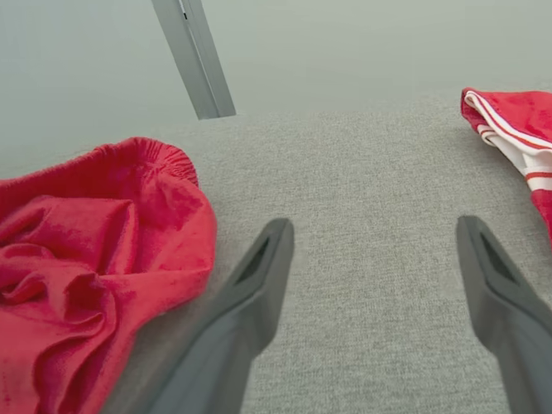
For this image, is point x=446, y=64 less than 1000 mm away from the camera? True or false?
True
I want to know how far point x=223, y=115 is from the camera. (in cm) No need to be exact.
77 cm
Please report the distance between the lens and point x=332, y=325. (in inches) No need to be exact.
8 in
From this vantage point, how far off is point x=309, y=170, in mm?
301 mm
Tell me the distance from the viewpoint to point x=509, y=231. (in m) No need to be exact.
0.21 m
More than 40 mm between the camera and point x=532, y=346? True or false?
True
